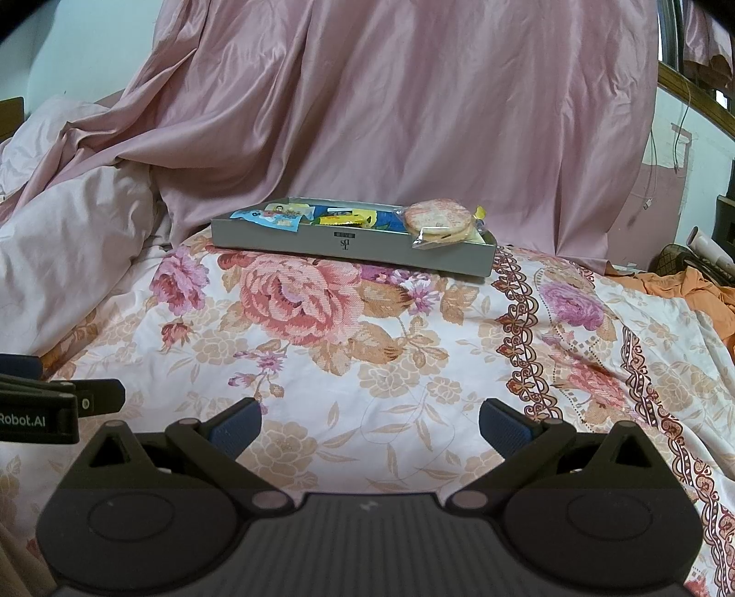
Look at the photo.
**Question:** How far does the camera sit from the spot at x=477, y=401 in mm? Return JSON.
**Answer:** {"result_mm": 303}

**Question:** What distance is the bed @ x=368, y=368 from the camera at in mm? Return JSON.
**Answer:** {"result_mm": 332}

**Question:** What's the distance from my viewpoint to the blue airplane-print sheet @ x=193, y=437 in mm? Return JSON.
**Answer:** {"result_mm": null}

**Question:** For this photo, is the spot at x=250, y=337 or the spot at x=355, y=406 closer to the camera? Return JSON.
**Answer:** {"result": "spot at x=355, y=406"}

